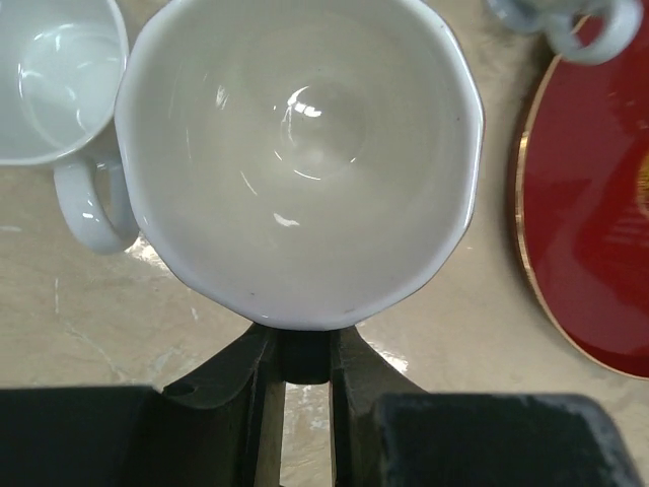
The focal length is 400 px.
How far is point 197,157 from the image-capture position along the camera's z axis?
0.101 metres

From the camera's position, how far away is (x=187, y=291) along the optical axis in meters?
0.248

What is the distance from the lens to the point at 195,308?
25.1cm

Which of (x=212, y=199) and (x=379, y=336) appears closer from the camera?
(x=212, y=199)

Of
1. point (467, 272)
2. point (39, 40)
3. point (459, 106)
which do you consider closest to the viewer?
point (459, 106)

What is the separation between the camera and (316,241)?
10.8 centimetres

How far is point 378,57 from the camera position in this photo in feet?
0.318

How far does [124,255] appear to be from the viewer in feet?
0.782

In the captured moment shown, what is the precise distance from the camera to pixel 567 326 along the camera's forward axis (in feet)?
0.975

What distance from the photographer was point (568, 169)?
0.280 m

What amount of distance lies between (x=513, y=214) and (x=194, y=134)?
0.734 feet

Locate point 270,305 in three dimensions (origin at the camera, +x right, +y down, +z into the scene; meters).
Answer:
(-0.015, 0.015, 0.100)

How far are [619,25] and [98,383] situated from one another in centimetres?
34.3

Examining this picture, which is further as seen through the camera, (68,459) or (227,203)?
(227,203)

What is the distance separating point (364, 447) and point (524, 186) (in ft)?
0.900

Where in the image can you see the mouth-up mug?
(304,152)

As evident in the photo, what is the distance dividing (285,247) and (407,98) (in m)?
0.049

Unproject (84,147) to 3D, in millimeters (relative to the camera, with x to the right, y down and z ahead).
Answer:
(-95, -38, 150)
